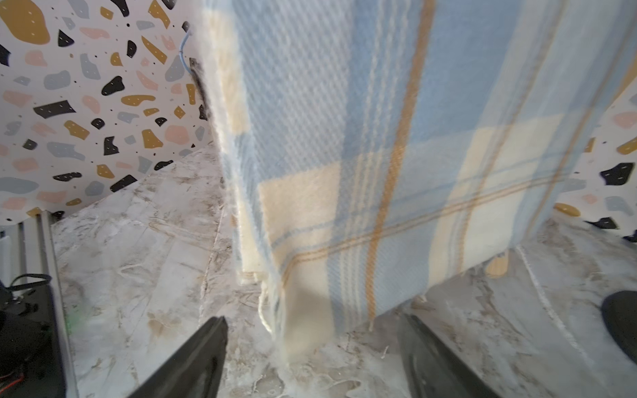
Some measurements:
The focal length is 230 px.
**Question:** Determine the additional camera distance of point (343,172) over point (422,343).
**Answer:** 21 millimetres

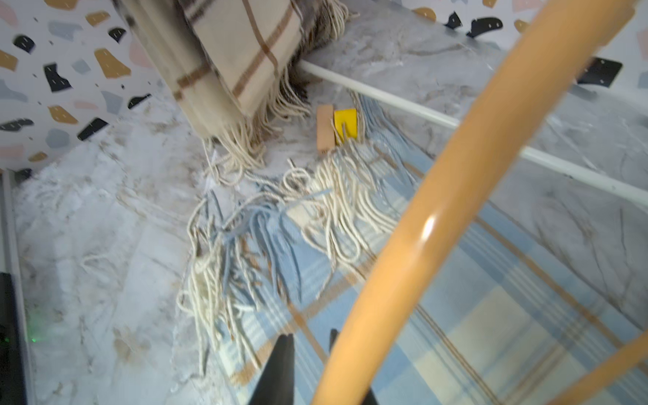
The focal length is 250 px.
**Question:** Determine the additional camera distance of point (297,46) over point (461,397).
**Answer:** 140 millimetres

